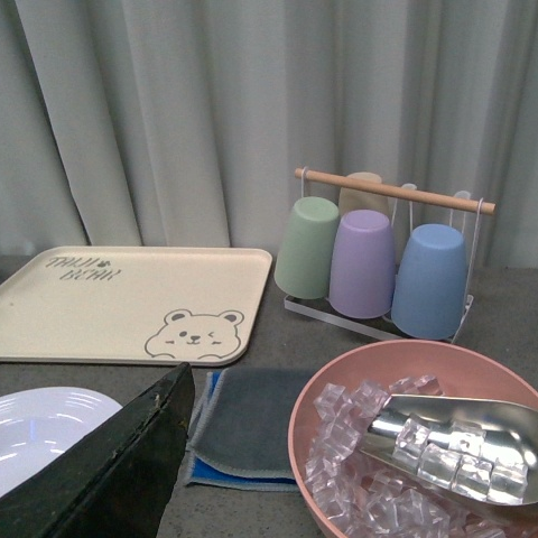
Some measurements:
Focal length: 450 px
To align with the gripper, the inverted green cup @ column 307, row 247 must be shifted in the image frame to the right.
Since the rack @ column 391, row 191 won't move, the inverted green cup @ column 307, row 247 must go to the right in the image to meet it.
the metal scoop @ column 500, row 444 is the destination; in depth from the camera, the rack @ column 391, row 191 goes closer
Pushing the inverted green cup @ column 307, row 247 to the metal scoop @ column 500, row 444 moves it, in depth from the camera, closer
